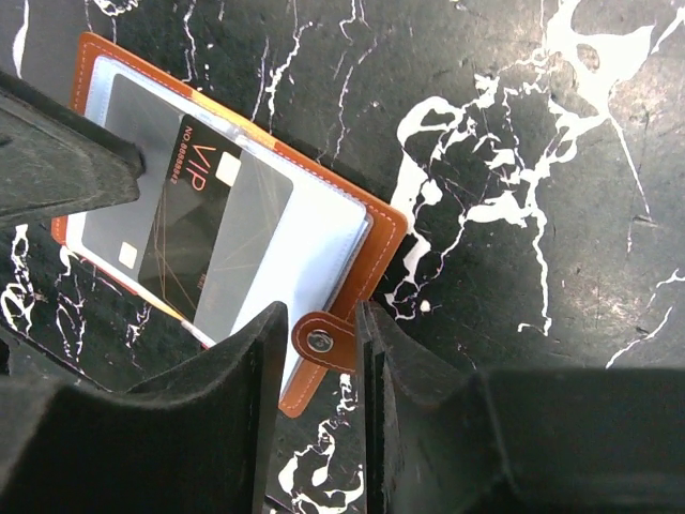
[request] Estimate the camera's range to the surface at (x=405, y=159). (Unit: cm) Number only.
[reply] 14.7
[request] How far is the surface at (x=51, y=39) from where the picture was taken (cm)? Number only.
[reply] 18.6
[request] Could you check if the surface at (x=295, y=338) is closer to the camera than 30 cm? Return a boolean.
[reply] true
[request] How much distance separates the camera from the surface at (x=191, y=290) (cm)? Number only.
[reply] 18.6
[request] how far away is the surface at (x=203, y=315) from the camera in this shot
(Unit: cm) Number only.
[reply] 18.6
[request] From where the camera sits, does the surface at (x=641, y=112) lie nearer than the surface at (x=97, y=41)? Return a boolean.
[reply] true
